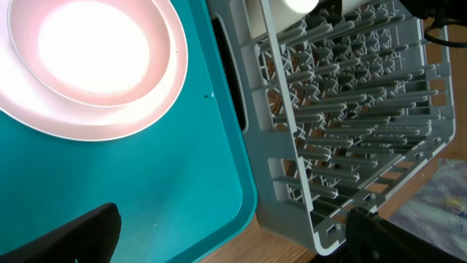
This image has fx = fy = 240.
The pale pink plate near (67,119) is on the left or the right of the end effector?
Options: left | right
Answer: left
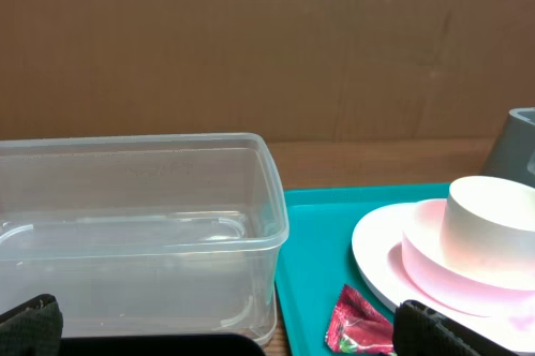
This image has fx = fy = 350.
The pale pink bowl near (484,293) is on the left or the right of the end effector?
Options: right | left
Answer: right
